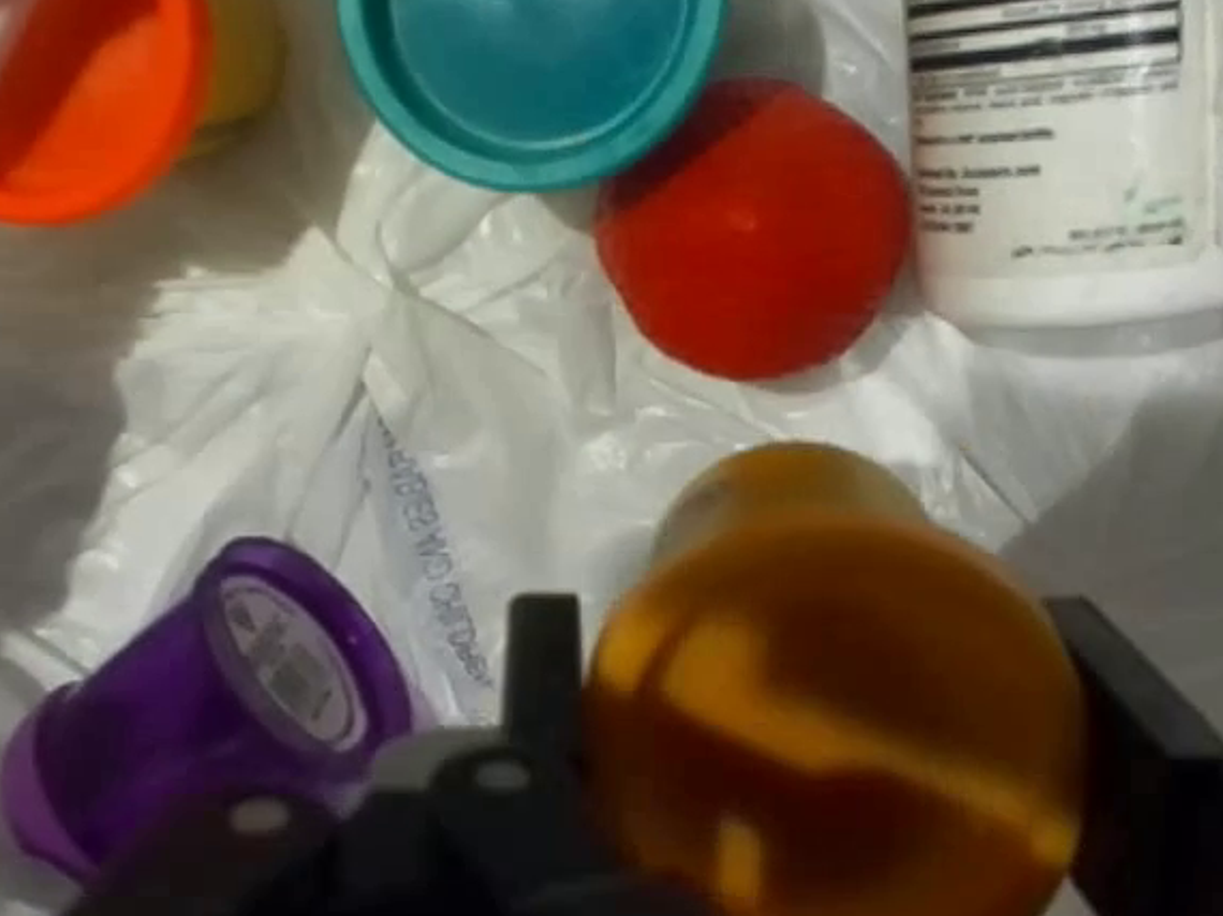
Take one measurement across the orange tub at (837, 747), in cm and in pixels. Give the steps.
Real span ≈ 4.8 cm
Edges: (651, 565), (1041, 914)
Span in pixels = √((1041 - 651)² + (914 - 565)²) = 523 px
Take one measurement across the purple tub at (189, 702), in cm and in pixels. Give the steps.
Real span ≈ 6.8 cm
Edges: (54, 869), (363, 607)
Span in pixels = √((363 - 54)² + (869 - 607)²) = 405 px
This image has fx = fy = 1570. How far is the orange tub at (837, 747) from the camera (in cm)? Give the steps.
Depth = focal length · real span / span in pixels = 1570 · 4.8 / 523 = 14.4 cm
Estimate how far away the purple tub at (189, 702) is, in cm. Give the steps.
Depth = focal length · real span / span in pixels = 1570 · 6.8 / 405 = 26.4 cm
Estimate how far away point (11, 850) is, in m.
0.259
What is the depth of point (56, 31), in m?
0.213
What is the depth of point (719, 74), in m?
0.243
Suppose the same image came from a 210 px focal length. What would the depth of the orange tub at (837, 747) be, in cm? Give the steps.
Depth = focal length · real span / span in pixels = 210 · 4.8 / 523 = 1.9 cm
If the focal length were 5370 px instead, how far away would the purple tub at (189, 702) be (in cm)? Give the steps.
Depth = focal length · real span / span in pixels = 5370 · 6.8 / 405 = 90.2 cm
